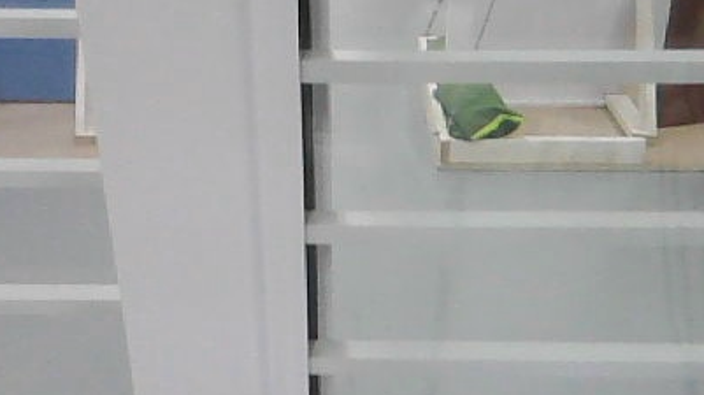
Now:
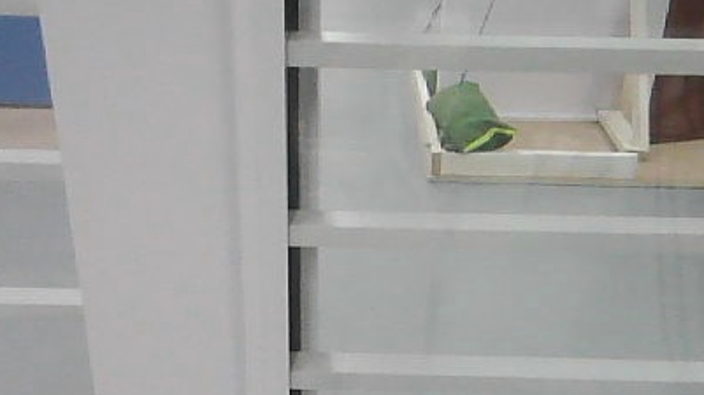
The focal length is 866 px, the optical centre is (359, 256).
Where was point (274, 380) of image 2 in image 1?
[294, 367]
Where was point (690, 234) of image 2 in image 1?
[688, 223]
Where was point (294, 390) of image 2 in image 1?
[312, 376]
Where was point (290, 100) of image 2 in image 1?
[305, 114]
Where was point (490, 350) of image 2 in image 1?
[500, 336]
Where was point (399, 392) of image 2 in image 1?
[413, 378]
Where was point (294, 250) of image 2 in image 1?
[310, 247]
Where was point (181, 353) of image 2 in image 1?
[207, 345]
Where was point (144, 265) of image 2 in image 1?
[170, 263]
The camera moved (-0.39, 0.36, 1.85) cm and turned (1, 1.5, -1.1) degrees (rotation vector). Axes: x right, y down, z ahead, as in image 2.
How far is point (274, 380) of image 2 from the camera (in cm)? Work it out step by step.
In image 1: (294, 367)
Lens distortion: small
Corrected for the turn = (294, 367) rotated by (-1, -1.5, 1.1) degrees = (269, 381)
Parallax in x = 269 - 274 = -5 px, too small to triangulate
Estimated depth ~ 34.7 cm
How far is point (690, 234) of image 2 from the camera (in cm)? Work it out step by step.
In image 1: (688, 223)
Lens distortion: small
Corrected for the turn = (688, 223) rotated by (-1, -1.5, 1.1) degrees = (663, 244)
Parallax in x = 663 - 690 = -27 px
Pixels from centre = 663 - 359 = 304 px
Depth = (focal length * move right - pixels from centre * move ahead) / parallax = (866 * (-0.39) - 304 * 1.85) / (-27) = (-337.74 - 562.4) / (-27) = -900.14 / (-27) = 33.3 cm
